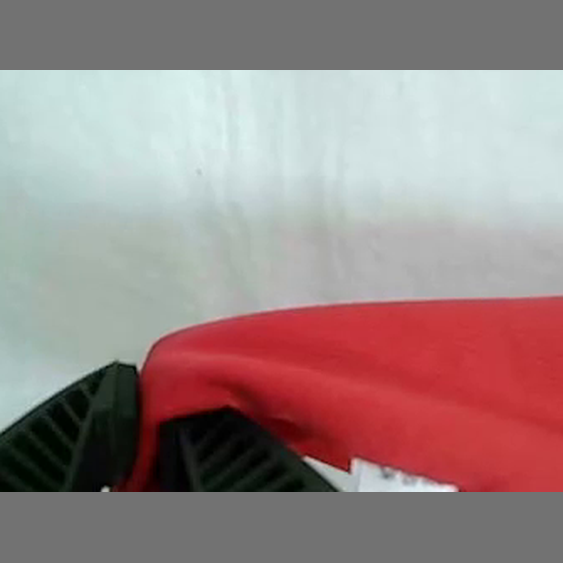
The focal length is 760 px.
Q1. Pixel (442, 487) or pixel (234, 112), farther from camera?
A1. Farther: pixel (234, 112)

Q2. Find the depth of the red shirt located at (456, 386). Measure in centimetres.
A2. It's roughly 13.6 cm from the lens.

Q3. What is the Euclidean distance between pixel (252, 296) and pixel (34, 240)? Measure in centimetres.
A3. It comes to 5.3 cm.

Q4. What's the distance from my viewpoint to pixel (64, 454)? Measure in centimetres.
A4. Somewhere near 10.8 cm.

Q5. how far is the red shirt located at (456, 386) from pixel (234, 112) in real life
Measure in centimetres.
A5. Around 7.4 cm, point to point.

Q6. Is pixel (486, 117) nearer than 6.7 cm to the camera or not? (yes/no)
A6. No

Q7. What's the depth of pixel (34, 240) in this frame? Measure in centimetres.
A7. The depth is 17.2 cm.

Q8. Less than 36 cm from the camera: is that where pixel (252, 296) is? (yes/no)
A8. Yes

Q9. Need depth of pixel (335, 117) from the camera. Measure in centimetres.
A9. 16.6 cm, roughly.

